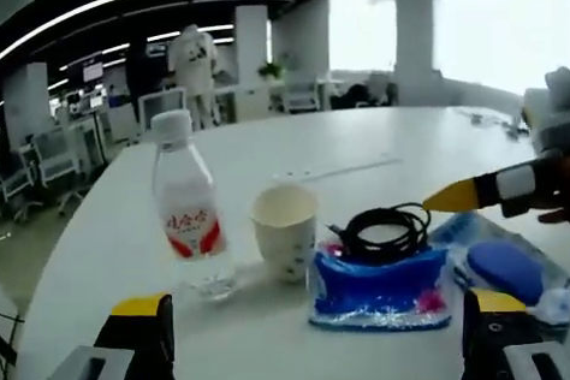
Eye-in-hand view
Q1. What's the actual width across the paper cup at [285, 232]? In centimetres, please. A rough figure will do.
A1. 5 cm.

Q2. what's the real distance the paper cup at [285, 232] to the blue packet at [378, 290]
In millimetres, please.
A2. 103 mm.

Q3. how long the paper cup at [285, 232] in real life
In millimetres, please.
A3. 100 mm.

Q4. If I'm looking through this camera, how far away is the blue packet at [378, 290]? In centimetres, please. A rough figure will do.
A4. 22 cm.

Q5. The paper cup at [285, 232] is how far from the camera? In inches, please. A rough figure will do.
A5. 8 in.

